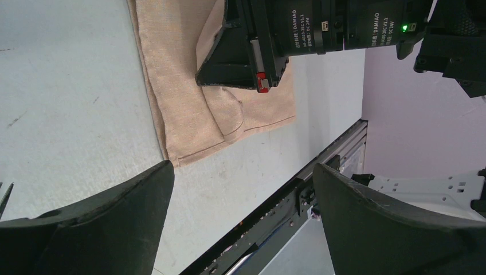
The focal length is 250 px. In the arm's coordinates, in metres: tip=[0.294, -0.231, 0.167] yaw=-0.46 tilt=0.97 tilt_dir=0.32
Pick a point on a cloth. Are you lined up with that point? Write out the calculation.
Cloth: pixel (206, 117)
Where the gripper would land if it went straight down: (133, 129)
Error right in the image ≈ 0.093 m
Error up in the image ≈ 0.001 m
Image right, in the arm's axes = (cos(yaw), sin(yaw)) = (cos(-0.46), sin(-0.46)) = (0.896, -0.444)
Image up, in the arm's axes = (-sin(yaw), cos(yaw)) = (0.444, 0.896)
Move = error right × image right + error up × image up = 0.093 × (0.896, -0.444) + 0.001 × (0.444, 0.896) = (0.084, -0.040) m
New position = tip + move = (0.294, -0.231) + (0.084, -0.040) = (0.378, -0.271) m
Distance to move = √(0.084² + (-0.040)²) = 0.093 m
Lined up (within 0.02 m)? 0.093 ≥ 0.02, so no
